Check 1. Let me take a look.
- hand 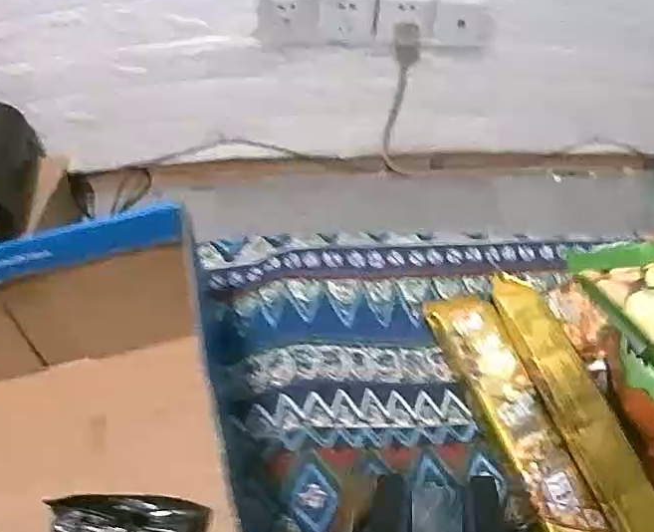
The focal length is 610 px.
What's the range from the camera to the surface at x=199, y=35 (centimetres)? 84.8 cm.
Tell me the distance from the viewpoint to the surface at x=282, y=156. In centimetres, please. 103.7 cm.
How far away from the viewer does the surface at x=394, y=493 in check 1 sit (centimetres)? 11.0 cm.
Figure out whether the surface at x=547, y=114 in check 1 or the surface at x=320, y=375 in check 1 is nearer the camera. The surface at x=320, y=375 in check 1.
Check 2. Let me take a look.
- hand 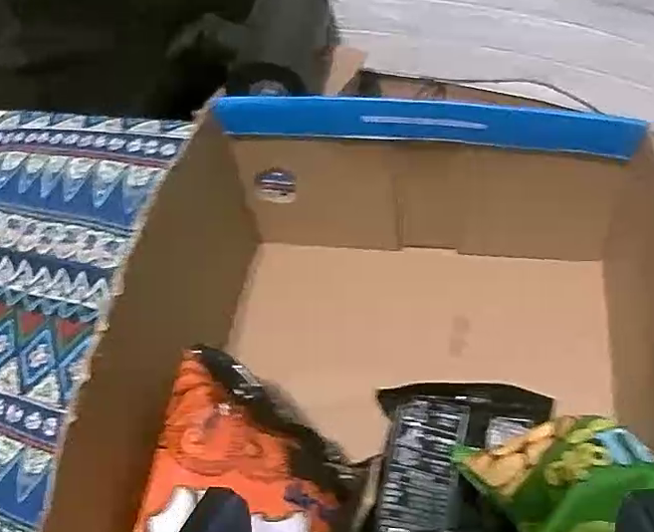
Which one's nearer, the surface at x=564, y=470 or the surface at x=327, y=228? The surface at x=564, y=470.
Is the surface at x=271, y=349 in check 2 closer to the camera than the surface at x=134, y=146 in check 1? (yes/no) Yes.
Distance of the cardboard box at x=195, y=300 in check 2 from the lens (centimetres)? 30.4 cm.
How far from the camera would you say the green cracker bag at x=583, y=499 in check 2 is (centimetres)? 16.0 cm.
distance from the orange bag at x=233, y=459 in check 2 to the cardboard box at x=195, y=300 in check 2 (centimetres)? 9.8 cm.
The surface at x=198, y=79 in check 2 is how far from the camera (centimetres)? 81.6 cm.
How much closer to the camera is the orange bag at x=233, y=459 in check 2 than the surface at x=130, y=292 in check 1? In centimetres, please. 12.3 cm.
